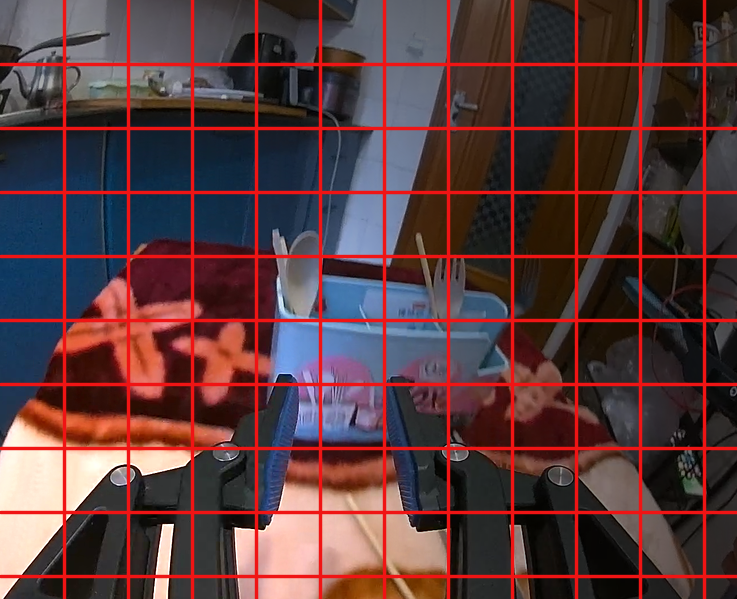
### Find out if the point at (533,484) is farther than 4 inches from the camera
No

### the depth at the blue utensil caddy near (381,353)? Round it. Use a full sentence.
Seen from the camera, the blue utensil caddy near (381,353) lies at a depth of 9 inches.

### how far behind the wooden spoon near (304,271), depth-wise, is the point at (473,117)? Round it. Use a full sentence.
Compared with the wooden spoon near (304,271), the point at (473,117) is farther from the lens by 40 inches.

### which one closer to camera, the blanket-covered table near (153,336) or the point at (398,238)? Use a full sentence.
Between the blanket-covered table near (153,336) and the point at (398,238), the one that comes first in depth is the blanket-covered table near (153,336).

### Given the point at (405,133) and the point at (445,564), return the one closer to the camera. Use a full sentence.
Of the two, the point at (405,133) and the point at (445,564), the one nearest the camera is the point at (445,564).

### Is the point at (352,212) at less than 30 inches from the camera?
No

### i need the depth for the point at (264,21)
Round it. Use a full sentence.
Looking through the camera, the point at (264,21) is about 46 inches away.

